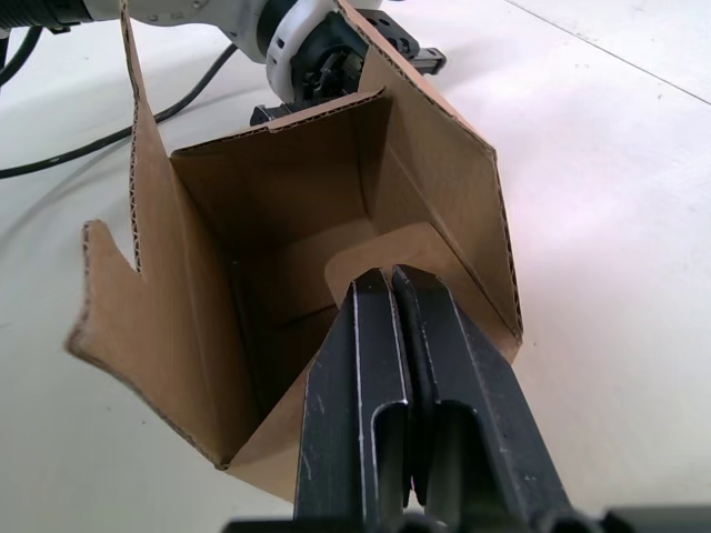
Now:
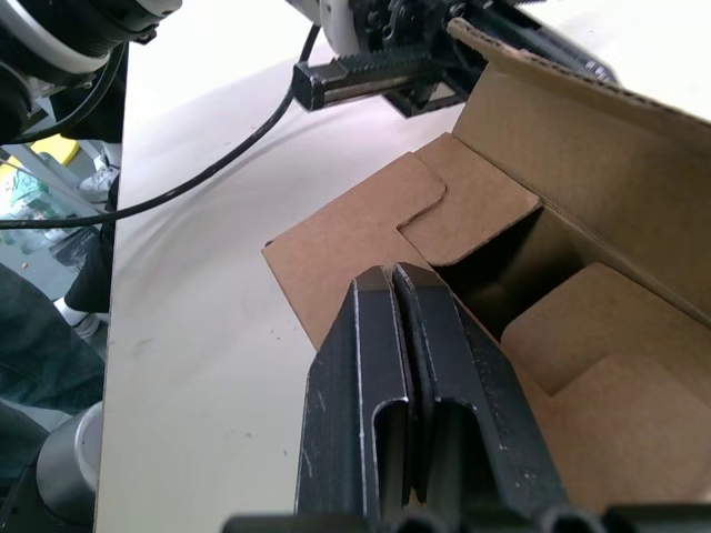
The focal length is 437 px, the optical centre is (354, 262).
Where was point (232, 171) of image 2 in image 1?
[124, 145]
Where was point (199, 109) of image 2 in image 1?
[95, 82]
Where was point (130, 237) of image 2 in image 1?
[2, 204]
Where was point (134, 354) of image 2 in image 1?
out of view
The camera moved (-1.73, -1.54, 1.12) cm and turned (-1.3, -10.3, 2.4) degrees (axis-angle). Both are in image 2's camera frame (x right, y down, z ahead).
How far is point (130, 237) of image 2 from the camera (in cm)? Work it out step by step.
Same point in image 1: (2, 204)
Lens distortion: small
Corrected for the turn = (2, 204) rotated by (1.3, 10.3, -2.4) degrees = (114, 213)
Shift in y = 213 - 237 = -24 px
Pixels from centre = 213 - 262 = -49 px
Depth = (focal length * move down - pixels from centre * move ahead) / shift = (437 * (-1.54) - (-49) * 1.12) / (-24) = (-672.98 - (-54.88)) / (-24) = -618.1 / (-24) = 25.8 cm
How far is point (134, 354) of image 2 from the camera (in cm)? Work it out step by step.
Same point in image 1: out of view, so can't triangulate
Estimated depth ~ 20.5 cm
